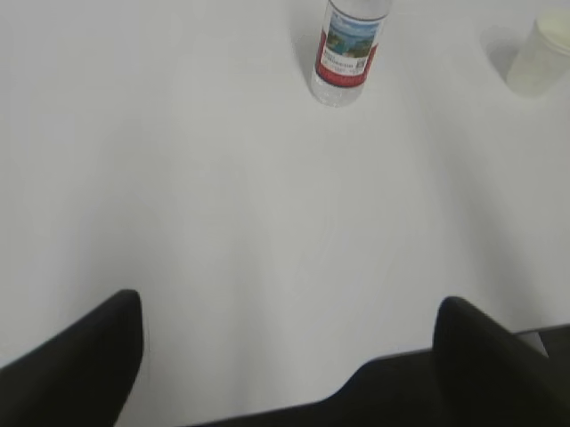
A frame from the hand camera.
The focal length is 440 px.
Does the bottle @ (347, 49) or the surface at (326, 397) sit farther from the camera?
The bottle @ (347, 49).
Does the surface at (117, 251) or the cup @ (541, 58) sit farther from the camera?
The cup @ (541, 58).
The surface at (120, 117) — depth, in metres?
Around 0.48 m.
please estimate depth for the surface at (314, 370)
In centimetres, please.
Around 36 cm.
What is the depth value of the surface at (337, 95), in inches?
Around 20 in.
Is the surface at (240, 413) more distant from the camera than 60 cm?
No.
